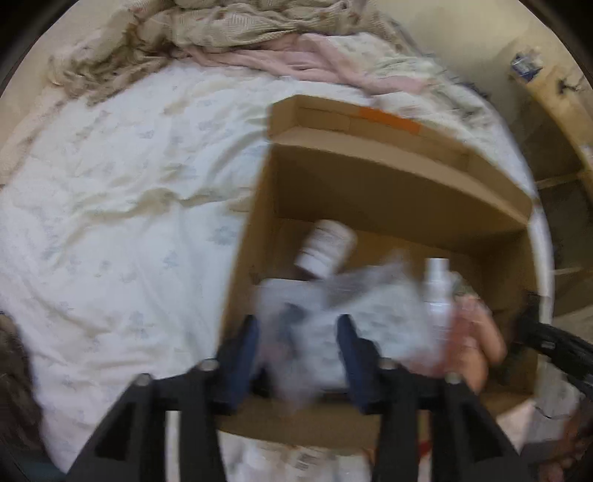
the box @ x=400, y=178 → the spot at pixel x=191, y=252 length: 20 cm
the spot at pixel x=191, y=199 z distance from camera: 23 cm
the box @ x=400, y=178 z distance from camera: 16 cm
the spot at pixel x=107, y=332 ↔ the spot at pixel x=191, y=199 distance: 18 cm
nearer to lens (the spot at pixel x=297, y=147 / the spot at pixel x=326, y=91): The spot at pixel x=297, y=147
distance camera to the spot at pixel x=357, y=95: 33 cm
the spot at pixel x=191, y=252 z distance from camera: 21 cm
